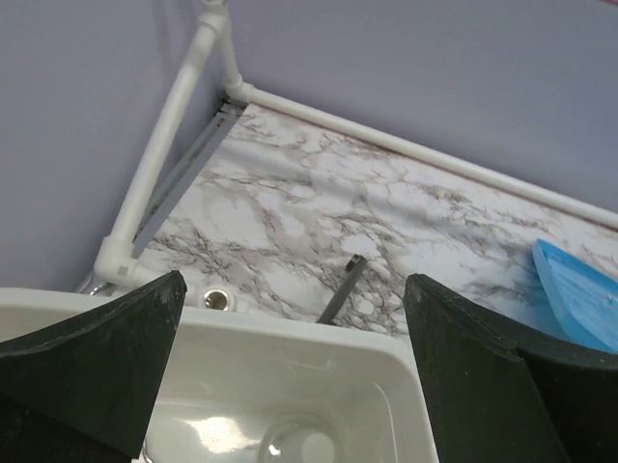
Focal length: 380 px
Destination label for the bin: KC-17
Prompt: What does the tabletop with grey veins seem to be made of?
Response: It seems to be marble or a marble-patterned covering.

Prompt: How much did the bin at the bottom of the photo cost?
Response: The photo can't show its price.

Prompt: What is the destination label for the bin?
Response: KC-17

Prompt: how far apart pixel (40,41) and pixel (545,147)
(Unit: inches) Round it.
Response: Measured point to point, pixel (40,41) and pixel (545,147) are 27 inches apart.

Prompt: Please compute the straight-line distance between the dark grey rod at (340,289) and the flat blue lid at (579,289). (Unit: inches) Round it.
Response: distance from the dark grey rod at (340,289) to the flat blue lid at (579,289) is roughly 16 inches

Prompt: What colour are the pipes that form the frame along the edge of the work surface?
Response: The pipes are white.

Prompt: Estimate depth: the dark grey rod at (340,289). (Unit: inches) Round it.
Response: Looking through the camera, the dark grey rod at (340,289) is about 16 inches away.

